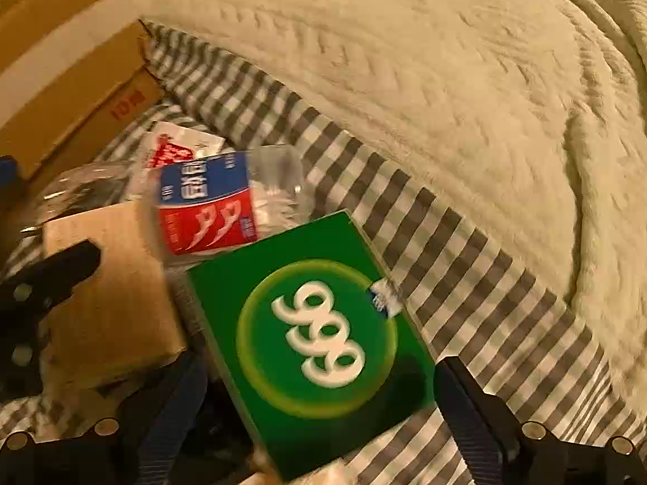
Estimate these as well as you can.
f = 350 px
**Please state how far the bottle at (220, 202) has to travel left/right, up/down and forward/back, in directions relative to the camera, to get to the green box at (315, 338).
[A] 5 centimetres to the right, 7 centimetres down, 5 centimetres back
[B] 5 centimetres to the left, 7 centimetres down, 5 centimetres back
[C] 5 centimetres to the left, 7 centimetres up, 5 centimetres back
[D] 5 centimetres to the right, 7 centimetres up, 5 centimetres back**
A

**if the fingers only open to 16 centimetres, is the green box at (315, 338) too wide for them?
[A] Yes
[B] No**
B

